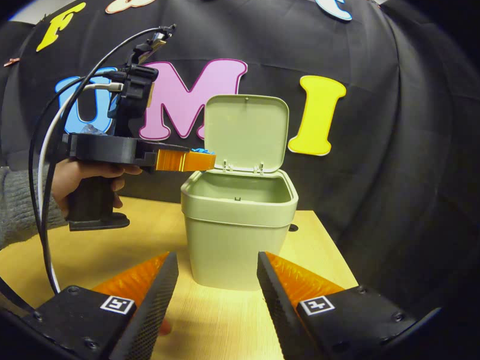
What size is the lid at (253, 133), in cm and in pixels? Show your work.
True span ≈ 19.2 cm
Opposite edges: (204, 130), (286, 136)
Span in the image = sqrt((286 - 204)^2 + (136 - 130)^2) = 82 px
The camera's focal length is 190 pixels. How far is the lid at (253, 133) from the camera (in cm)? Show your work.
Depth = focal length * true span / span in the image = 190 * 19.2 / 82 = 44.5 cm
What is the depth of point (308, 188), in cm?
67.3
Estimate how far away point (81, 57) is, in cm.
45.1
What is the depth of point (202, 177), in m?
0.452
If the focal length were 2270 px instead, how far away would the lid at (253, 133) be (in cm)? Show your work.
Depth = focal length * true span / span in the image = 2270 * 19.2 / 82 = 531.5 cm
